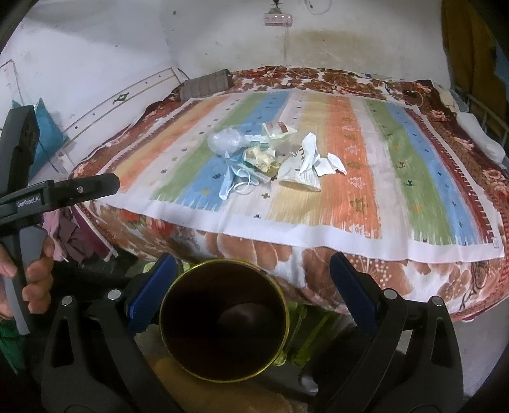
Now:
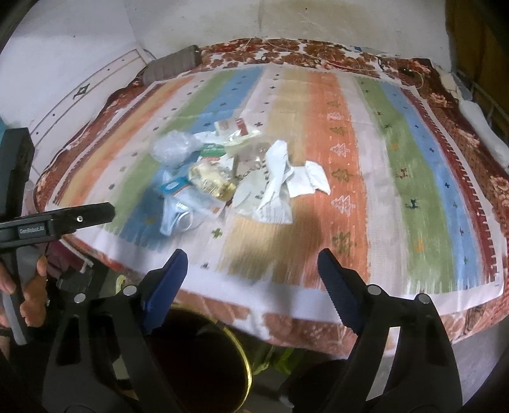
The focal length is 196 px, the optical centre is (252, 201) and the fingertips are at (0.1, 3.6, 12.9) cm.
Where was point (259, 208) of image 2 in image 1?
[299, 173]
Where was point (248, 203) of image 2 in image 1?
[290, 174]
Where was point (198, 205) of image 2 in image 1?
[251, 177]
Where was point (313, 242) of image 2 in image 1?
[337, 202]
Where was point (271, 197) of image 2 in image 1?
[306, 167]
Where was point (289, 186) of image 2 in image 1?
[317, 169]
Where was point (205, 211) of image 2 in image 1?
[256, 182]
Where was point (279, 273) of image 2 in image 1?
[314, 219]
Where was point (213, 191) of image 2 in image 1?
[263, 167]
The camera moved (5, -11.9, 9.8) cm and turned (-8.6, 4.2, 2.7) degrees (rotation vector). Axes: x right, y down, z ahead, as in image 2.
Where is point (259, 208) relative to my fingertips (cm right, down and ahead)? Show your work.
In image 1: (299, 173)
Lens distortion: small
With the camera's turn undone = (299, 173) rotated by (8.6, -4.2, -2.7) degrees = (283, 141)
Parallax in y = 141 - 208 = -67 px
Pixels from centre = 141 - 201 = -60 px
Depth = (focal length * move down - pixels from centre * move ahead) / parallax = (196 * (-11.9) - (-60) * 9.8) / (-67) = (-2332.4 - (-588)) / (-67) = -1744.4 / (-67) = 26.0 cm
Right of the camera = (x - centre x) * depth / focal length = (259 - 252) * 26.0 / 196 = 0.9 cm
Down from the camera = (y - centre y) * depth / focal length = (208 - 201) * 26.0 / 196 = 0.9 cm
From the fingertips = (right, down, depth) - fingertips = (0.9, 0.9, 26.0) - (0.1, 3.6, 12.9) = (0.8, -2.7, 13.1) cm
Would the fingertips close on that exact spot? no
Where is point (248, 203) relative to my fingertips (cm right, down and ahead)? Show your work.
In image 1: (290, 174)
Lens distortion: small
With the camera's turn undone = (290, 174) rotated by (8.6, -4.2, -2.7) degrees = (274, 142)
Parallax in y = 142 - 203 = -61 px
Pixels from centre = 142 - 201 = -59 px
Depth = (focal length * move down - pixels from centre * move ahead) / parallax = (196 * (-11.9) - (-59) * 9.8) / (-61) = (-2332.4 - (-578.2)) / (-61) = -1754.2 / (-61) = 28.8 cm
Right of the camera = (x - centre x) * depth / focal length = (248 - 252) * 28.8 / 196 = -0.6 cm
Down from the camera = (y - centre y) * depth / focal length = (203 - 201) * 28.8 / 196 = 0.3 cm
From the fingertips = (right, down, depth) - fingertips = (-0.6, 0.3, 28.8) - (0.1, 3.6, 12.9) = (-0.7, -3.3, 15.9) cm
Would the fingertips close on that exact spot? no
